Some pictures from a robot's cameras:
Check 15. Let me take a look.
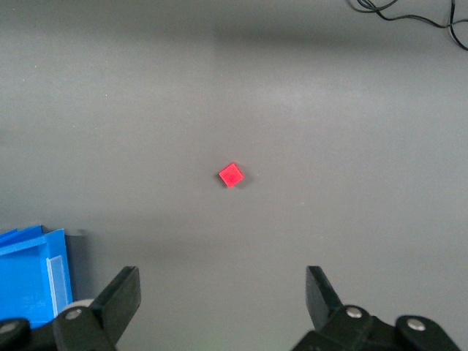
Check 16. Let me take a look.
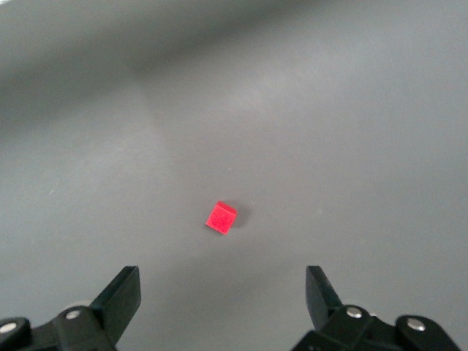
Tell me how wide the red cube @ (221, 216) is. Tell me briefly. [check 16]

roughly 3.8cm

